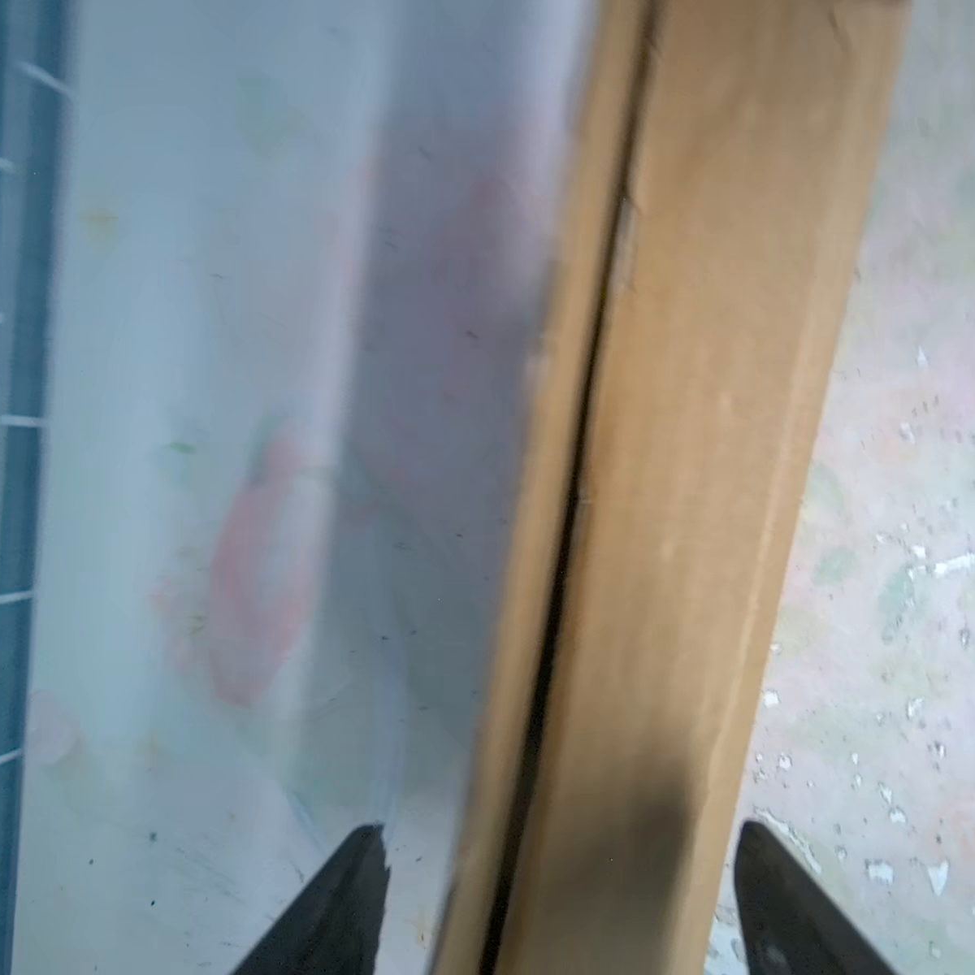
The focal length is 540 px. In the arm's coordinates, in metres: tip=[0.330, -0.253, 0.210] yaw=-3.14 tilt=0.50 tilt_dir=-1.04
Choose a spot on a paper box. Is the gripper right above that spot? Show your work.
Paper box: pixel (706, 423)
Where the gripper would land: (575, 787)
Error right in the picture ≈ 0.026 m
Error up in the picture ≈ 0.071 m
Picture right, in the arm's axes = (cos(yaw), sin(yaw)) = (cos(-3.14), sin(-3.14)) = (-1.000, -0.002)
Picture up, in the arm's axes = (-sin(yaw), cos(yaw)) = (0.002, -1.000)
Move = error right × picture right + error up × picture up = 0.026 × (-1.000, -0.002) + 0.071 × (0.002, -1.000) = (-0.026, -0.071) m
New position = tip + move = (0.330, -0.253) + (-0.026, -0.071) = (0.304, -0.324) m
Length of the move = √((-0.026)² + (-0.071)²) = 0.076 m
Lined up (within 0.02 m)? 0.076 ≥ 0.02, so no
